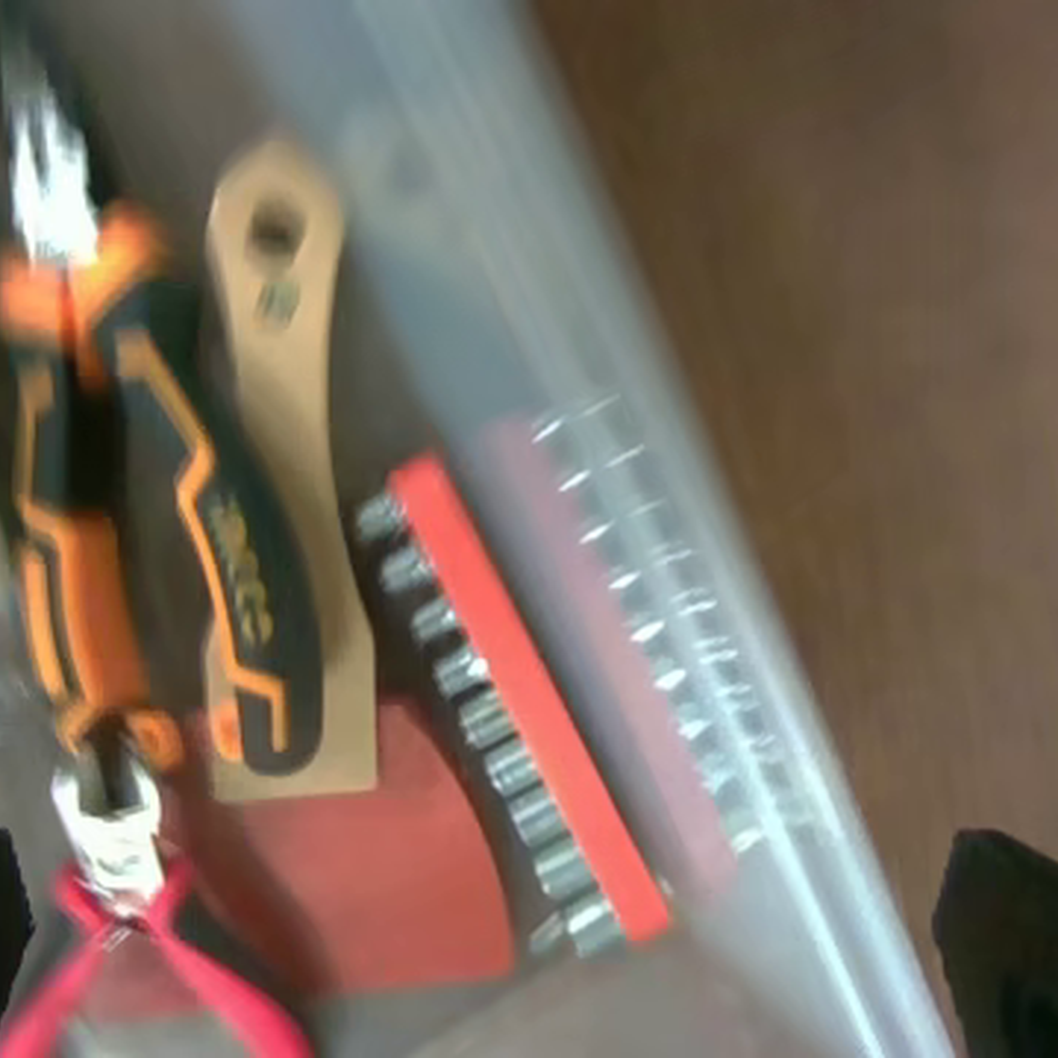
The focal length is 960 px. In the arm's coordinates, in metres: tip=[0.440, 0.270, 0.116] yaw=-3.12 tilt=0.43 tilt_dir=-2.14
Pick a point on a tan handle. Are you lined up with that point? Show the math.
Tan handle: pixel (274, 236)
Going straight down, the gripper lands at: (344, 658)
Offset right in the image ≈ -0.014 m
Offset up in the image ≈ 0.085 m
Image right, in the arm's axes = (cos(yaw), sin(yaw)) = (cos(-3.12), sin(-3.12)) = (-1.000, -0.022)
Image up, in the arm's axes = (-sin(yaw), cos(yaw)) = (0.022, -1.000)
Move = offset right × image right + offset up × image up = -0.014 × (-1.000, -0.022) + 0.085 × (0.022, -1.000) = (0.016, -0.085) m
Goal = tip + move = (0.440, 0.270) + (0.016, -0.085) = (0.456, 0.185) m
Distance to move = √(0.016² + (-0.085)²) = 0.086 m
Lined up (within 0.02 m)? 0.086 ≥ 0.02, so no
